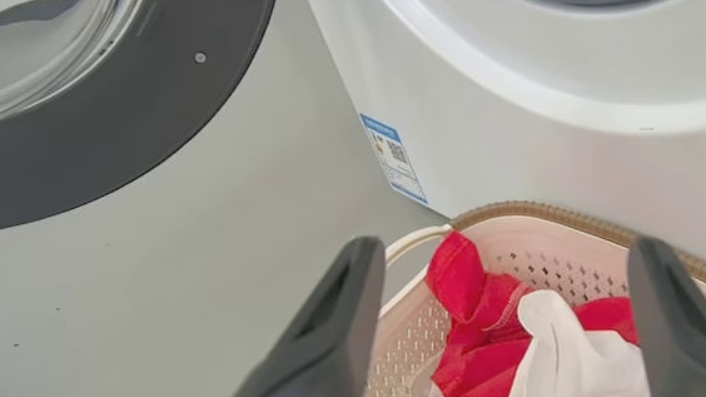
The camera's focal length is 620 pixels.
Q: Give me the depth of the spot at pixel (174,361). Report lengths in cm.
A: 74.3
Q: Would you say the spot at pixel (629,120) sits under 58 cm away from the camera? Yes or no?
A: Yes.
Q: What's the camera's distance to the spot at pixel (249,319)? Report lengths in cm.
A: 74.7
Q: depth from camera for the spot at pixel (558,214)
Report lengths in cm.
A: 47.1
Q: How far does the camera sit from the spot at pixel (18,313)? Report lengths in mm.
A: 925
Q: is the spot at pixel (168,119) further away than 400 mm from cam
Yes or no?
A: Yes.
